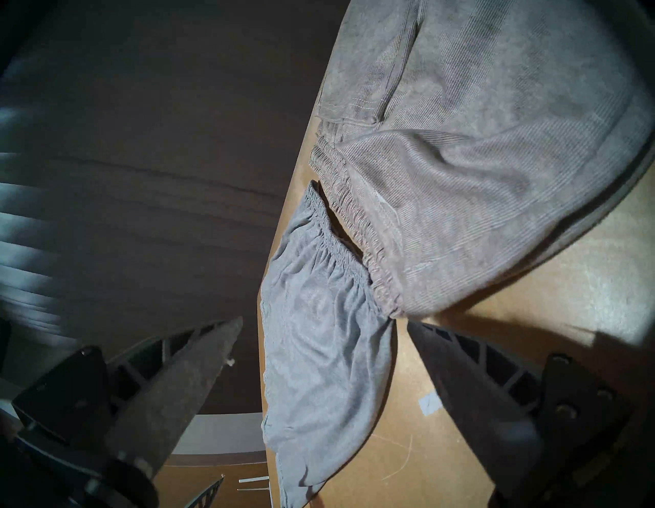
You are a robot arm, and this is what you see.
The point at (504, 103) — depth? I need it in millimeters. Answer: 102 millimeters
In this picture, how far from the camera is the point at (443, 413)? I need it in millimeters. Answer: 131 millimeters
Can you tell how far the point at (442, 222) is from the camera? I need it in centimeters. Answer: 12.6 centimeters
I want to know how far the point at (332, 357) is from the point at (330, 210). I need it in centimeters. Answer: 17.7 centimeters
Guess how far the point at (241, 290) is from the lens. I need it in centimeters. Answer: 150.5 centimeters
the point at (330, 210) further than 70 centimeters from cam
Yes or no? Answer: no
